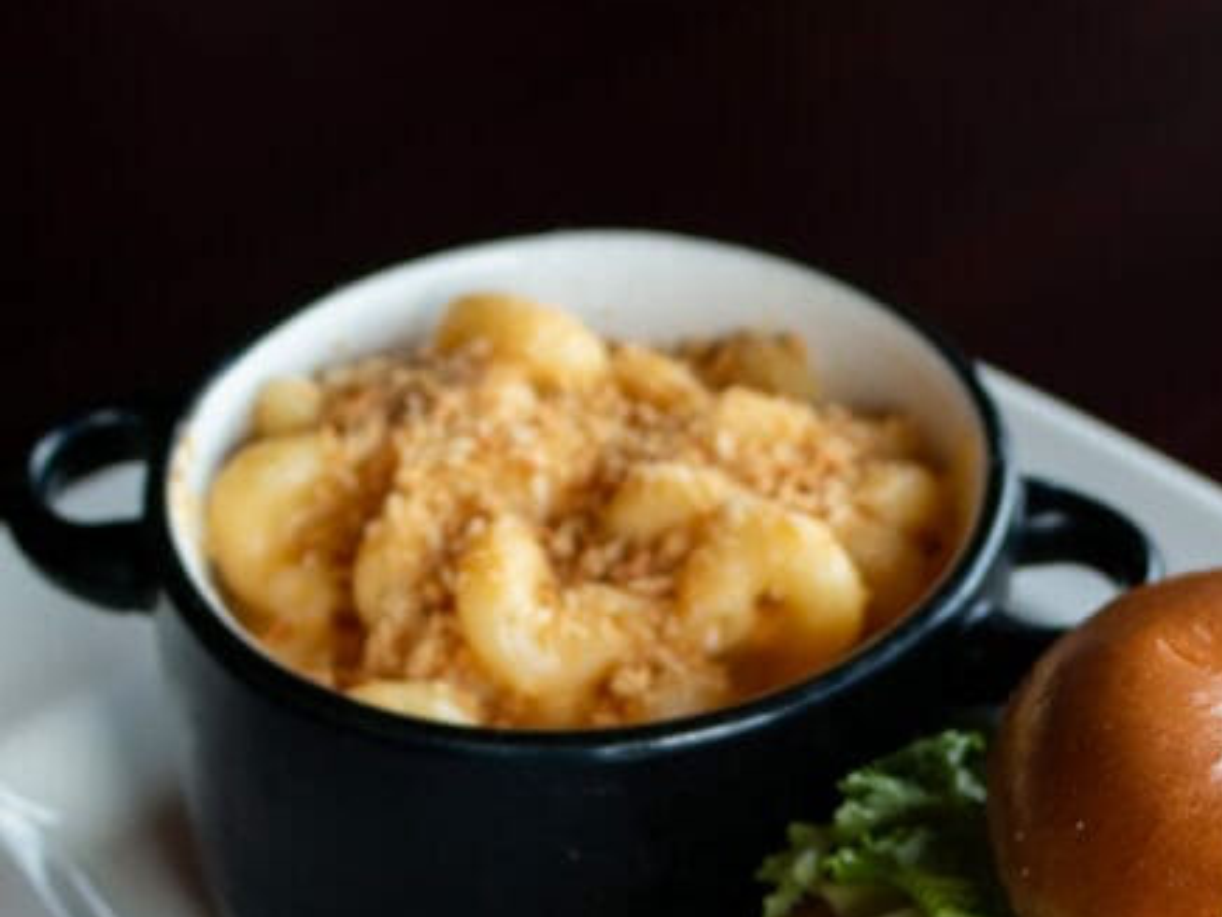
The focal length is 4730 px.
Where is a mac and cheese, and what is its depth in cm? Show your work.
Location: (570, 522)
Endpoints: (208, 528), (959, 517)
Apparent span = sqrt((959 - 208)**2 + (528 - 517)**2) = 751 px
Actual span ~ 9.9 cm
Depth = focal length * actual span / apparent span = 4730 * 9.9 / 751 = 62.4 cm
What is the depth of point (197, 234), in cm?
79.9
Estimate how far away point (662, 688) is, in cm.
60.6
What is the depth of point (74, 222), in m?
0.800
